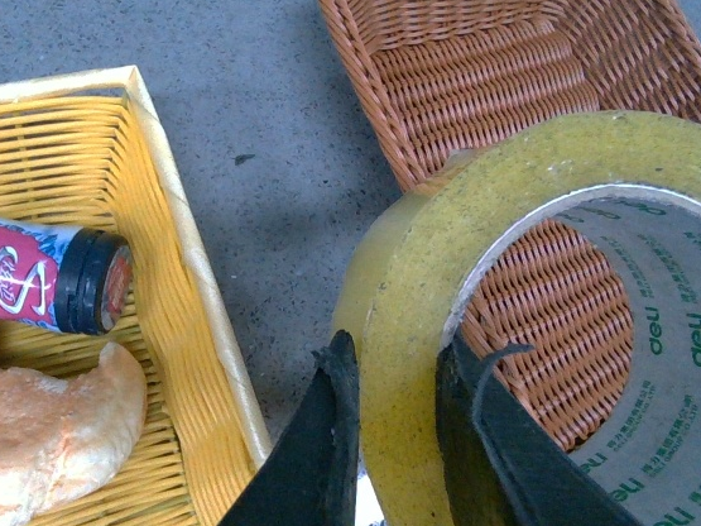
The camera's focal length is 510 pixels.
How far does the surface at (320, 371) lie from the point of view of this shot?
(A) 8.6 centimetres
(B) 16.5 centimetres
(A) 8.6 centimetres
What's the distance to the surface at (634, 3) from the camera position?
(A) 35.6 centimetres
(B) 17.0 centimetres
(A) 35.6 centimetres
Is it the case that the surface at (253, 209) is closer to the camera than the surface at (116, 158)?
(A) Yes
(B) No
(B) No
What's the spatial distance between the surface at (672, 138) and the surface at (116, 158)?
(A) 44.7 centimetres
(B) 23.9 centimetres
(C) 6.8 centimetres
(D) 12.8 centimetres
(B) 23.9 centimetres
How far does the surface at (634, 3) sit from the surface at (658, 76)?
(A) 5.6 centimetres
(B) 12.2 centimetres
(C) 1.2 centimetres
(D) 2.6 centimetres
(A) 5.6 centimetres
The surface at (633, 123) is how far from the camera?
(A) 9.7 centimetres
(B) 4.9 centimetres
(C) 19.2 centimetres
(A) 9.7 centimetres
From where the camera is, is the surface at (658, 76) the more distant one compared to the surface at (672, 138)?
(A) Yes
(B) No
(A) Yes
